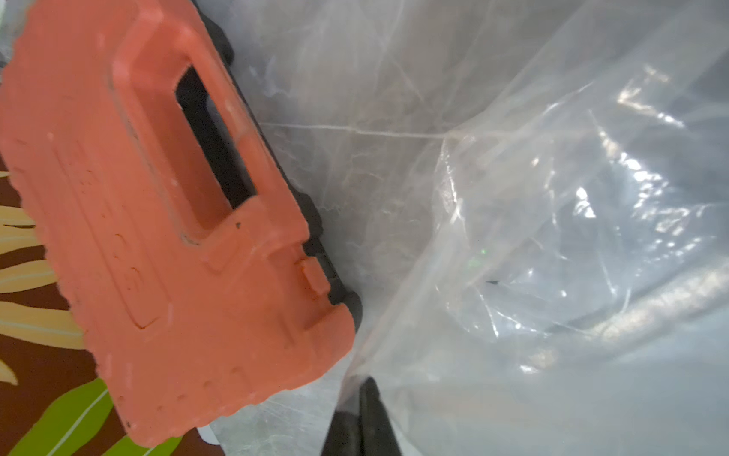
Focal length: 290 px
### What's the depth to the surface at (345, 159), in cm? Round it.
Estimated at 17cm.

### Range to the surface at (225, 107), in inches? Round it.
6in, roughly.

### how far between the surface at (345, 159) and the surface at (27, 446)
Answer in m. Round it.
0.30m or so.

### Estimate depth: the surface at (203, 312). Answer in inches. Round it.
It's roughly 6in from the lens.

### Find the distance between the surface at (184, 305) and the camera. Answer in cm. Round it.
16cm or so.

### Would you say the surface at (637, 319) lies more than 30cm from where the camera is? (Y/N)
N

